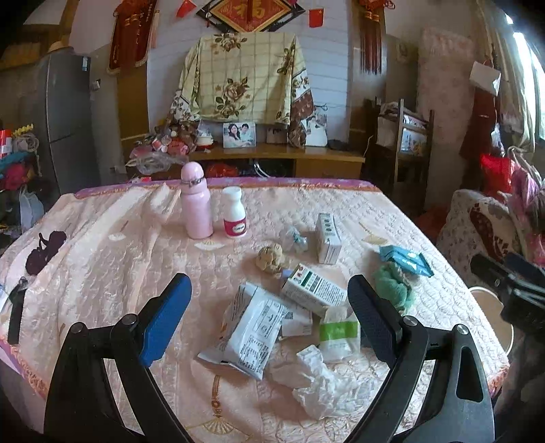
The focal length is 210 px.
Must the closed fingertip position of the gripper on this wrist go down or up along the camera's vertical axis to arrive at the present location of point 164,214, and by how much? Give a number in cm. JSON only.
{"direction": "up", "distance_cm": 5.7}

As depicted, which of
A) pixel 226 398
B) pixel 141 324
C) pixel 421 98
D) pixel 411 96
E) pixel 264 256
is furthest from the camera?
pixel 411 96

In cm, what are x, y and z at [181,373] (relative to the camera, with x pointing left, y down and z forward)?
(11.4, 19.5, 20.2)

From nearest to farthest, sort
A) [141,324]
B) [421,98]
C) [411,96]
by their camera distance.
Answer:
[141,324]
[421,98]
[411,96]

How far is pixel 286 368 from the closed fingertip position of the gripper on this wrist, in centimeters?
15.8

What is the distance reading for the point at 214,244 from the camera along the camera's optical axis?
44.3 centimetres

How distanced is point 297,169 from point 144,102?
146.7cm

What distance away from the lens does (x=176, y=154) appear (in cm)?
133.5

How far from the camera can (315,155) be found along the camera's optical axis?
4.780 feet

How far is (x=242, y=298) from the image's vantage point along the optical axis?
0.899ft

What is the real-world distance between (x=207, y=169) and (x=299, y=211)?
1127mm

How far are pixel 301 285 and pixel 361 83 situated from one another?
1.896 metres

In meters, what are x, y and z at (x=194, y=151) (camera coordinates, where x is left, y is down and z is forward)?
(0.553, -0.526, 1.411)

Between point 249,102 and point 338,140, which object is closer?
point 249,102

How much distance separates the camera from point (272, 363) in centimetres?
22.8

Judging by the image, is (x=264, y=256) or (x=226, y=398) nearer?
(x=226, y=398)

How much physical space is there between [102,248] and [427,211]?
1853mm

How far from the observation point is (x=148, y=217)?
53.2 cm

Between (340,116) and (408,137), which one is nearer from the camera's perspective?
(408,137)

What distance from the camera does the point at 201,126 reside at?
4.750ft

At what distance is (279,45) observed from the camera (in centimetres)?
115.8

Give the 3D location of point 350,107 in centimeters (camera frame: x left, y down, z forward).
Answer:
(-70.8, -101.0, 154.3)

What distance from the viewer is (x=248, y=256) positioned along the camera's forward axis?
41.3cm

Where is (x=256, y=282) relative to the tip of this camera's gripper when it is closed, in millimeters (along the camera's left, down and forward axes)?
(22, 69, 226)

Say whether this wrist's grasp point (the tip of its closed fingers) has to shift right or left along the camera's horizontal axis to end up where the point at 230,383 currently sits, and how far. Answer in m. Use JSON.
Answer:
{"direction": "left", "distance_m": 0.048}

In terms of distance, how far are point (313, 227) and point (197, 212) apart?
27.7 cm

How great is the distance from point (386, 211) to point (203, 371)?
0.642m
